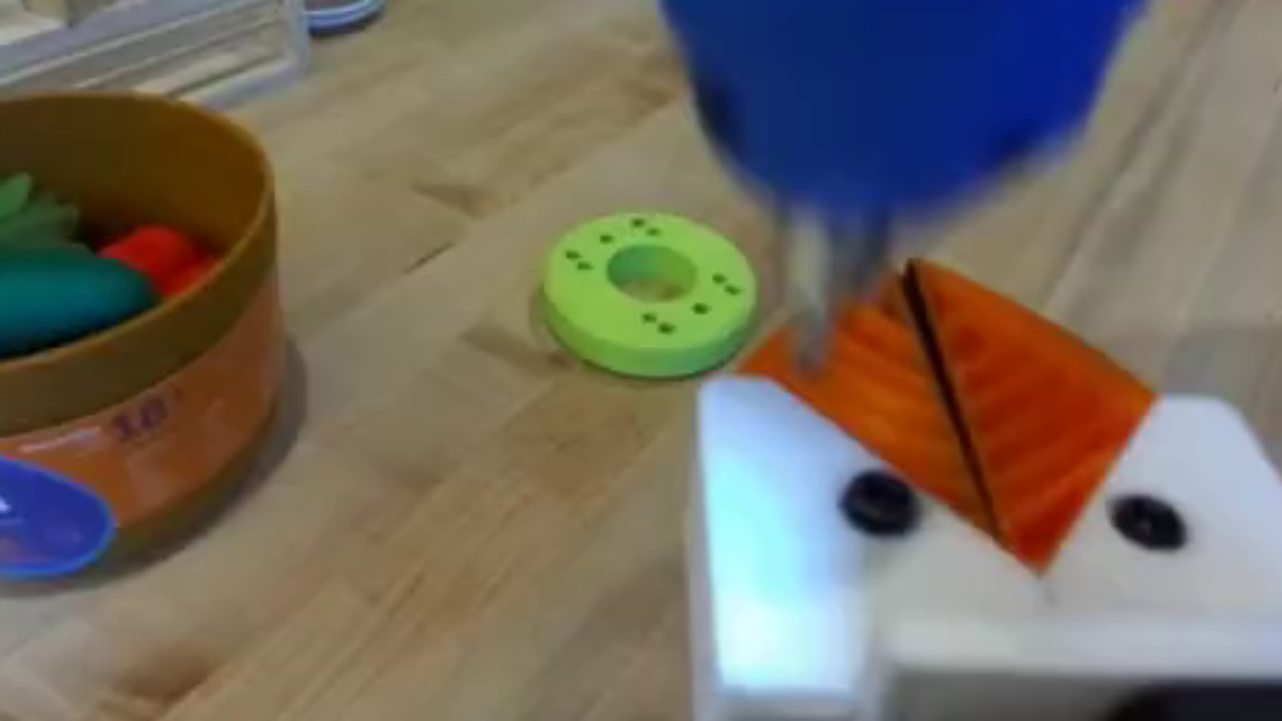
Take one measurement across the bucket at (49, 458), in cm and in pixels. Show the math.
Real size ≈ 15.4 cm
Opposite edges: (6, 99), (34, 575)
Size in the image = sqrt((34 - 6)^2 + (575 - 99)^2) = 477 px
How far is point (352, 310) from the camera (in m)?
0.415
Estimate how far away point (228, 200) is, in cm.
34.9
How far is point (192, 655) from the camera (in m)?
0.294
